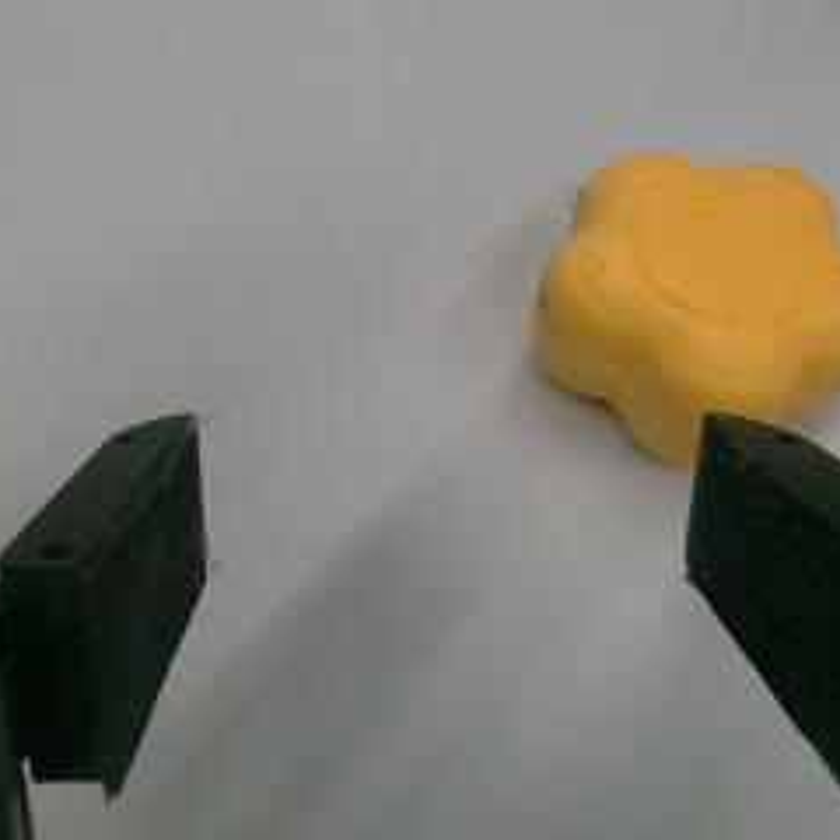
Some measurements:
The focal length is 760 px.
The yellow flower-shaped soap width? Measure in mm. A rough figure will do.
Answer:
62 mm
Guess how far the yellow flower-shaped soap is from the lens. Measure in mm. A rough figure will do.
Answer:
137 mm
